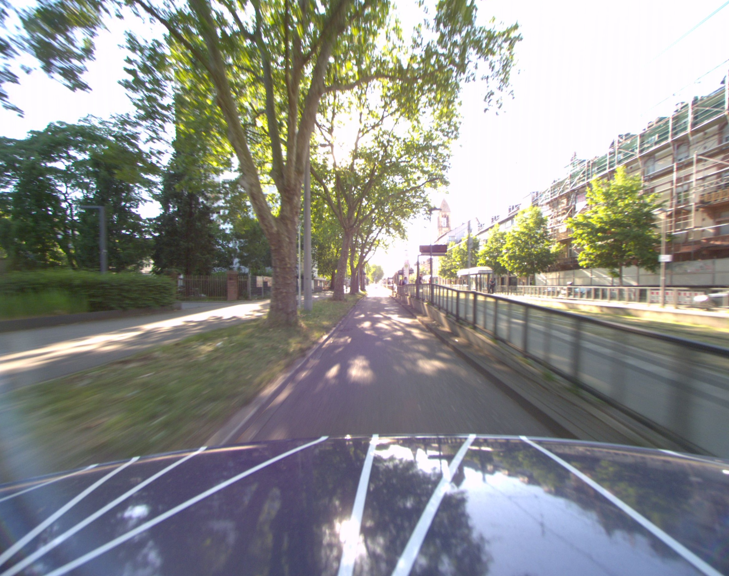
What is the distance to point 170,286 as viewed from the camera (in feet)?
43.9

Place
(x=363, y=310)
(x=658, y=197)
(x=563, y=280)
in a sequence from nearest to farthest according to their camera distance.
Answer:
(x=363, y=310), (x=658, y=197), (x=563, y=280)

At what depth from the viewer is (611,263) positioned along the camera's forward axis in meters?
27.1

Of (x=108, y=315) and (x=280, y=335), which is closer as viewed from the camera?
(x=280, y=335)

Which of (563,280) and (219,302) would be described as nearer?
(219,302)

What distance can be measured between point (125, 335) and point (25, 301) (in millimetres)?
3414

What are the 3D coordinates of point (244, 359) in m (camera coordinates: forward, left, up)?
(6.04, 2.48, -1.49)

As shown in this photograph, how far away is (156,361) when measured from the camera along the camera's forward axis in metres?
5.72

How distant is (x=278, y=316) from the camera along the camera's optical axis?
8.29 m

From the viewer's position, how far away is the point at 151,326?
391 inches

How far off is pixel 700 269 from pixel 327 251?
48.7 metres

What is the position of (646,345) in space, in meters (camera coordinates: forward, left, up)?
(6.76, -6.96, -1.43)

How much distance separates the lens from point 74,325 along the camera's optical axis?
9398 millimetres

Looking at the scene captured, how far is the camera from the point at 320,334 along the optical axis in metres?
9.47

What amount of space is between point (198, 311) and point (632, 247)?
33792 millimetres

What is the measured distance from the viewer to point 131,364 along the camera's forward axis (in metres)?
5.43

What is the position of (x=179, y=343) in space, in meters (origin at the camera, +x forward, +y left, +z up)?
(7.36, 4.60, -1.39)

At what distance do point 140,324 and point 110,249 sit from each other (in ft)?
33.3

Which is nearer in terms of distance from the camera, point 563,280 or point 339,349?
point 339,349

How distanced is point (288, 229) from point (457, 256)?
70.1 meters

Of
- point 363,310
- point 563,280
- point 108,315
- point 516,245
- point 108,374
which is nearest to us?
point 108,374

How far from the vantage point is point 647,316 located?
11187 millimetres

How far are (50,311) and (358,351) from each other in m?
9.31
